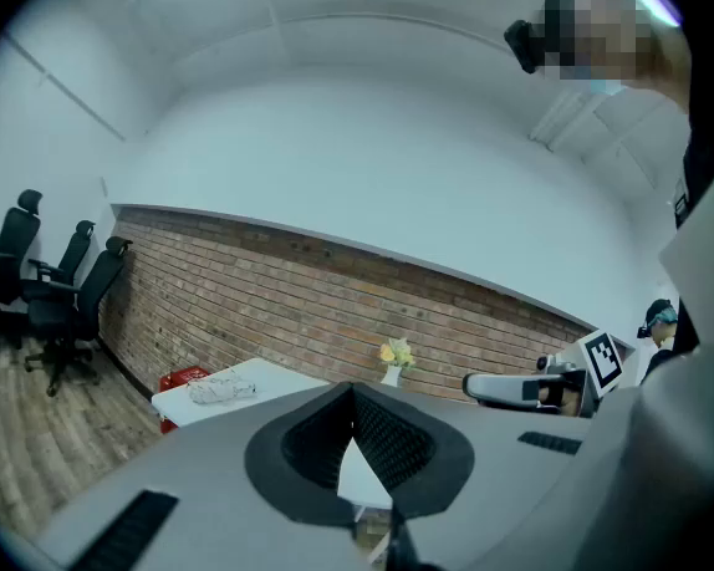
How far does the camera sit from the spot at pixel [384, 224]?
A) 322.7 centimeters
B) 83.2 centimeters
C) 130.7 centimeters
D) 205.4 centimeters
B

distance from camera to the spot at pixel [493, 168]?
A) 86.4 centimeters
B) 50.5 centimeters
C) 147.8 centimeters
A

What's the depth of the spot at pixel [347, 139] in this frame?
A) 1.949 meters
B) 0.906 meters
B

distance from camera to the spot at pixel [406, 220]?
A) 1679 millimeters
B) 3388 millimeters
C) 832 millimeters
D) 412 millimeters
C

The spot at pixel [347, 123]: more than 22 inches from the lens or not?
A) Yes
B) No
A

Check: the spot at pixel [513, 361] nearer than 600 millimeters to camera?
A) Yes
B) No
B

